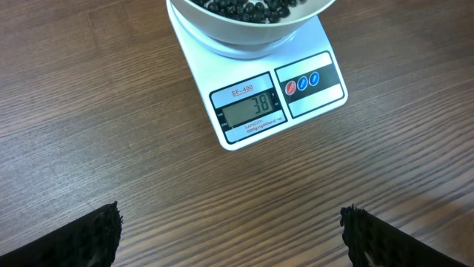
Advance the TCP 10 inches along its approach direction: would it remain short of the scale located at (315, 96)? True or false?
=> False
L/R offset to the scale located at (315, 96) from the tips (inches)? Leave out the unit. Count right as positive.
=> 3.3
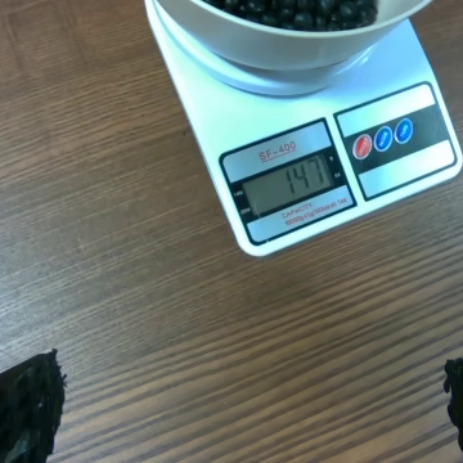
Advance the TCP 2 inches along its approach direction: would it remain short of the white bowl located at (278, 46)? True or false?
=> True
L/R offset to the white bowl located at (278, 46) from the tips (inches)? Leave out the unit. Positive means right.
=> 0.2
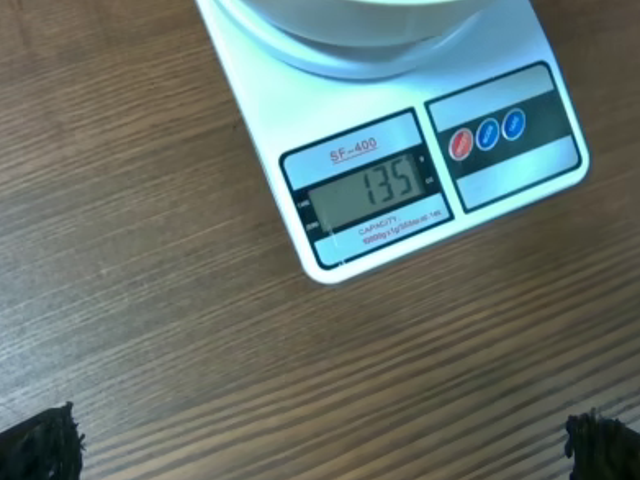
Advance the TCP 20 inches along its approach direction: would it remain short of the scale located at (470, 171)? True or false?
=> False
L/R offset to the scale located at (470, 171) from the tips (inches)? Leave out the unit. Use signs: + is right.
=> 2.4
